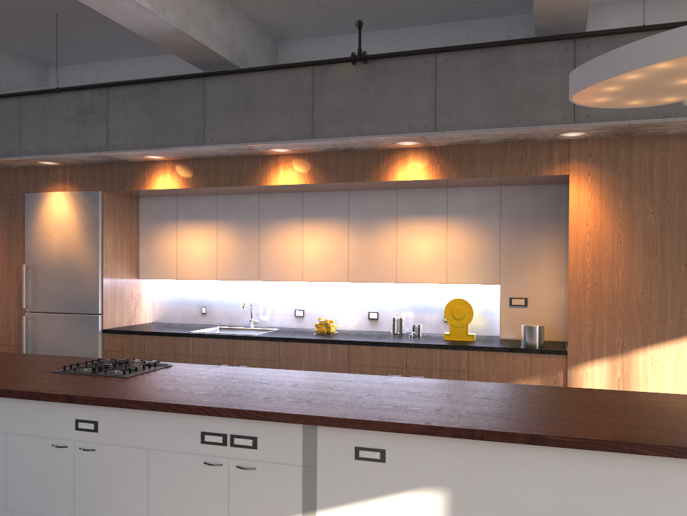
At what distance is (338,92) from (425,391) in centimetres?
253

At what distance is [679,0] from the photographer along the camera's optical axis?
4.93 m

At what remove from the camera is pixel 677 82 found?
300cm

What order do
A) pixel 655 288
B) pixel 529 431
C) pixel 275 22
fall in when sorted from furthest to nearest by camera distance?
pixel 275 22 → pixel 655 288 → pixel 529 431

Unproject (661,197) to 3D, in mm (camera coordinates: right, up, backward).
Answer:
(2416, 461, -4443)

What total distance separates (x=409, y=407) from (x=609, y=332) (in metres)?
2.23

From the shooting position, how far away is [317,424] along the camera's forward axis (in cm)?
296

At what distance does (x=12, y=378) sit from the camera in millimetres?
3949

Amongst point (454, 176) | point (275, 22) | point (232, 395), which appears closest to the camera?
point (232, 395)

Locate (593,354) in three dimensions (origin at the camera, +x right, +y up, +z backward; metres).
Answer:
(1.96, -0.76, -4.59)

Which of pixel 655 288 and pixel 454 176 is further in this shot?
pixel 454 176

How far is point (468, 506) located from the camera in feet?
9.28

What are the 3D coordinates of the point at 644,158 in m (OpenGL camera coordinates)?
(2.30, 0.76, -4.49)

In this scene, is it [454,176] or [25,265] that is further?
[25,265]

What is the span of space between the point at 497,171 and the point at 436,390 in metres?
2.11

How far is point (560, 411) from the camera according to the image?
9.96 feet

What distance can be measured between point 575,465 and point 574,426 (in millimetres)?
173

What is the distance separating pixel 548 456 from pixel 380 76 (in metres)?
3.13

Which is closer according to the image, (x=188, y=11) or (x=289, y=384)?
(x=289, y=384)

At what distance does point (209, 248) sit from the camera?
6.36 metres

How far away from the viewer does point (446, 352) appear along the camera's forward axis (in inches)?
196

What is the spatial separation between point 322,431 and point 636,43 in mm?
2448

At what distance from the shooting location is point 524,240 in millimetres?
5305
